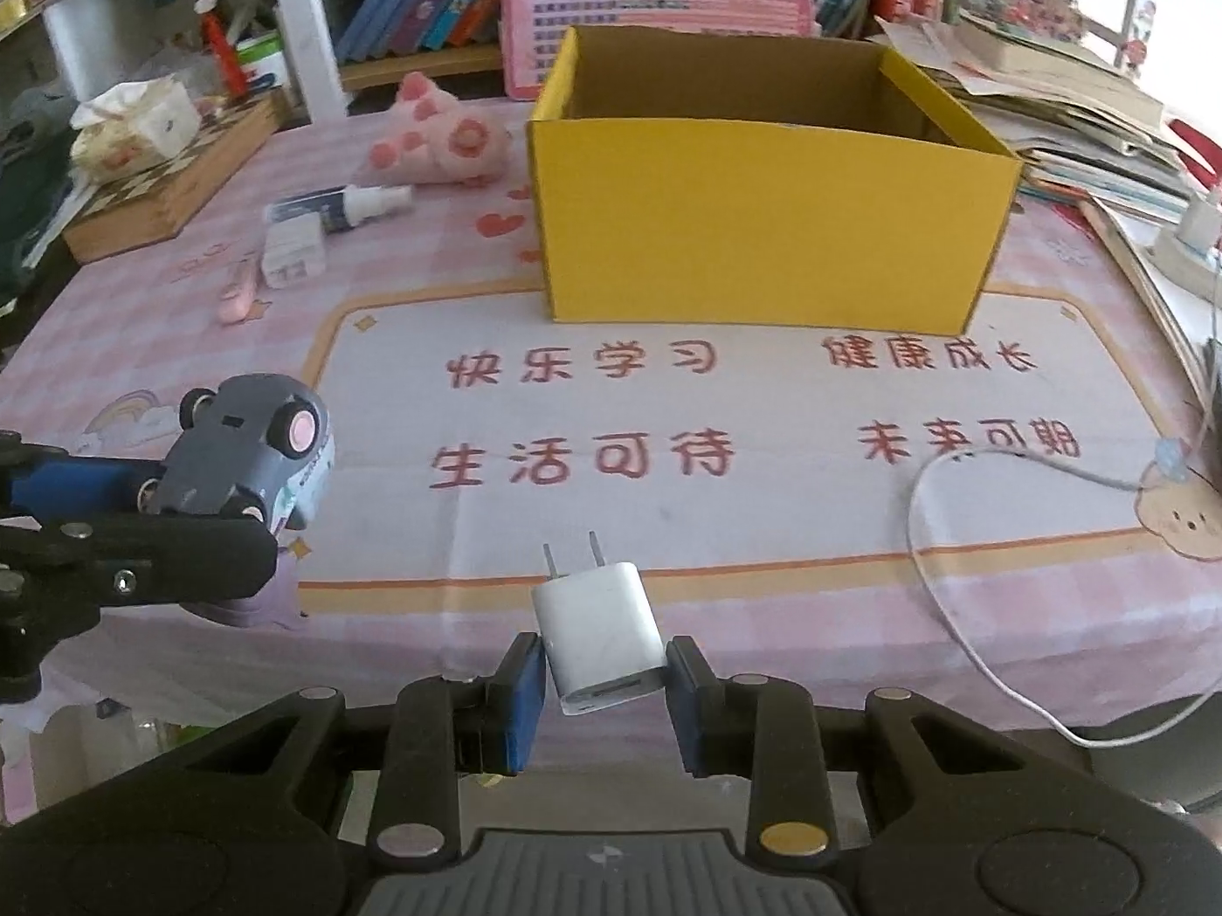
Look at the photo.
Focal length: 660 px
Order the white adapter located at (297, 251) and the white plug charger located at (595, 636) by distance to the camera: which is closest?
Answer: The white plug charger
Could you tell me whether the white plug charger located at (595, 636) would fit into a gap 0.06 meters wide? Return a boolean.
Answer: True
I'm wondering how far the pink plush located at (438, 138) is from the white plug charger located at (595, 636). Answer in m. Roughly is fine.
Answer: Around 0.41 meters
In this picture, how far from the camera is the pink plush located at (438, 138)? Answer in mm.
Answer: Around 411 millimeters
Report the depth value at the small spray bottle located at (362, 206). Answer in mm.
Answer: Around 413 millimeters
